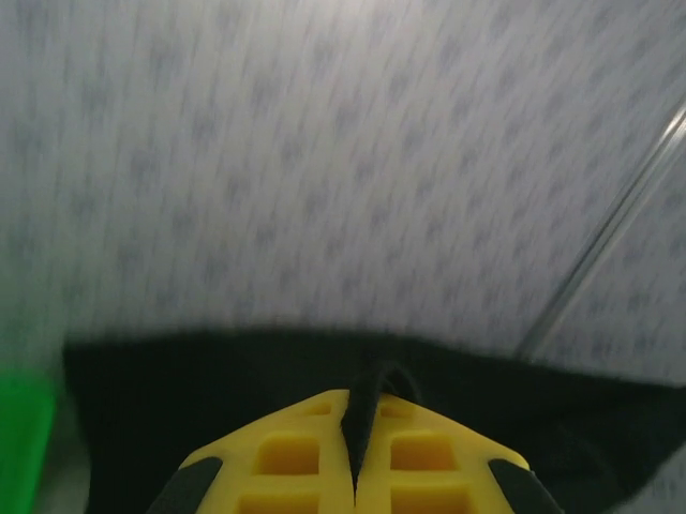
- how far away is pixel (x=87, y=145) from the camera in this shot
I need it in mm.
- around 472 millimeters
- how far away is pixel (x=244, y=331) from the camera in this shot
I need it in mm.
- around 697 millimeters
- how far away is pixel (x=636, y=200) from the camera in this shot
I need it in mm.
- around 854 millimeters
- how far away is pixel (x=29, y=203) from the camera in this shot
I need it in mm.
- around 481 millimeters
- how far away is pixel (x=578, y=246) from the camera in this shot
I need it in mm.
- around 916 millimeters
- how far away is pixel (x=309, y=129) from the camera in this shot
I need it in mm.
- around 557 millimeters
